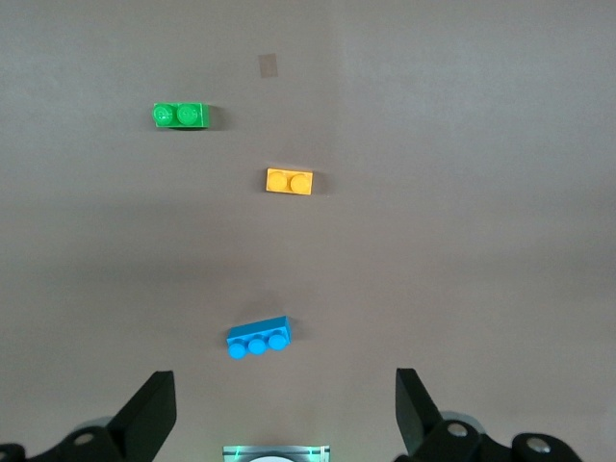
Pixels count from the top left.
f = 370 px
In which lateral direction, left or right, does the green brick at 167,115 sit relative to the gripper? Left.
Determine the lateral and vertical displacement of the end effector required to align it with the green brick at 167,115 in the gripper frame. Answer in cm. 17.4 centimeters to the left, then 18.8 centimeters up.
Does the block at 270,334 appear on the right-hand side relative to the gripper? No.
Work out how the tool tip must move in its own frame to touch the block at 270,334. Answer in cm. 5.2 centimeters to the left, then 12.6 centimeters down, then 40.1 centimeters forward.
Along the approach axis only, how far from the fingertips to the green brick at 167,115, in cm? ~33.0 centimeters.
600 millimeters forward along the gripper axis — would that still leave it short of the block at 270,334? No.
